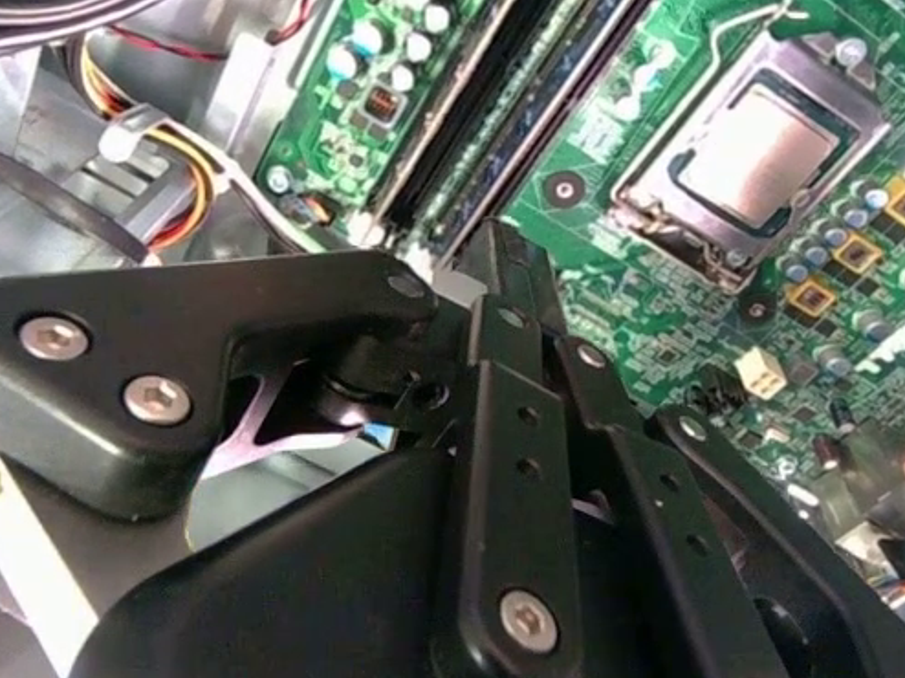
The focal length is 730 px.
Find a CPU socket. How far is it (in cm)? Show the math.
Location: (752, 153)
Edges: (661, 248), (835, 64)
Size in the image = sqrt((835 - 661)^2 + (248 - 64)^2) = 253 px
True size ≈ 6.6 cm
Distance from the camera = focal length * true size / size in the image = 730 * 6.6 / 253 = 19.0 cm
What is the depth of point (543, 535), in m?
0.075
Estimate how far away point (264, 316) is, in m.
0.095
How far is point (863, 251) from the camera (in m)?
0.209
